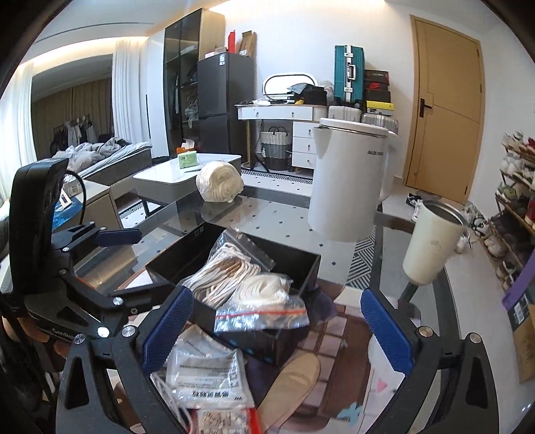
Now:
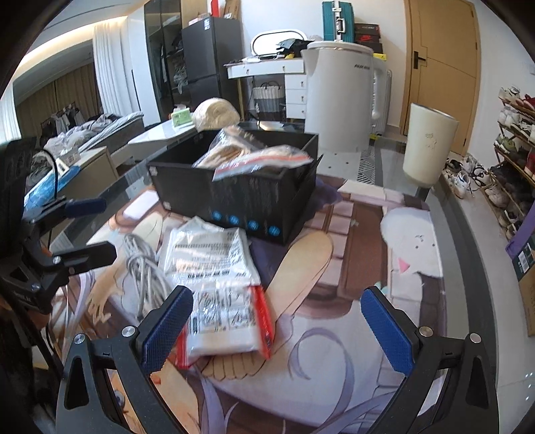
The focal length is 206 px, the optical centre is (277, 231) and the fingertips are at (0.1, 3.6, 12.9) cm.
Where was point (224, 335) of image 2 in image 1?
out of view
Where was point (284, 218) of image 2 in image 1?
[278, 349]
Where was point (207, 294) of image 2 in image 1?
[211, 414]
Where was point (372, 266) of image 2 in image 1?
[352, 388]
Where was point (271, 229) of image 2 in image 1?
[265, 358]
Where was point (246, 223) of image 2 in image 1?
[244, 348]
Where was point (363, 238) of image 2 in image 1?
[349, 359]
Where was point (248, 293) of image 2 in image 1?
[244, 415]
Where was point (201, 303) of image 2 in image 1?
[206, 420]
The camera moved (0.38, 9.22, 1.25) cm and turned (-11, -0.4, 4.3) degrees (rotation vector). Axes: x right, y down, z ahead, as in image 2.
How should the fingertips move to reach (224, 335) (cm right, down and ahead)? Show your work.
Match in image 1: out of view, so can't triangulate
Depth ~ 11.2 cm
Right of the camera ~ -3.3 cm
Down from the camera ~ 6.4 cm
Offset = (right, down, depth) - fingertips = (-3.3, 6.4, 11.2) - (0.1, 3.6, 12.9) = (-3.4, 2.8, -1.7) cm
Between the fingers? no
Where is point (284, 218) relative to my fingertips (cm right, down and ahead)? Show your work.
Match in image 1: (278, 349)
Lens distortion: too large to triangulate
Depth ~ 17.1 cm
Right of the camera = (x - centre x) * depth / focal length = (284 - 277) * 17.1 / 206 = 0.6 cm
Down from the camera = (y - centre y) * depth / focal length = (218 - 231) * 17.1 / 206 = -1.1 cm
Offset = (right, down, depth) - fingertips = (0.6, -1.1, 17.1) - (0.1, 3.6, 12.9) = (0.5, -4.7, 4.2) cm
Between the fingers? no
